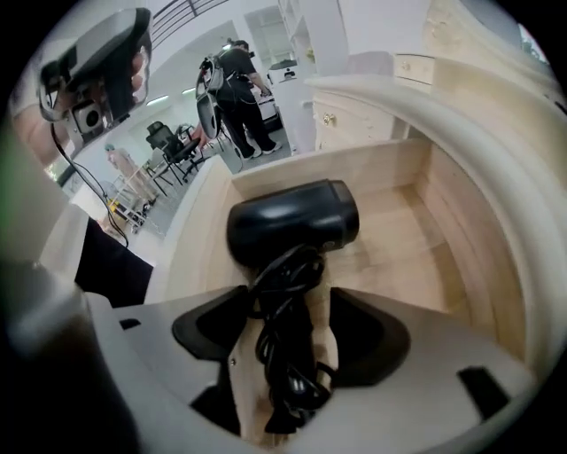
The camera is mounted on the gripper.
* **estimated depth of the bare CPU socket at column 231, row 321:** Not in this picture
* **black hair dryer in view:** Yes
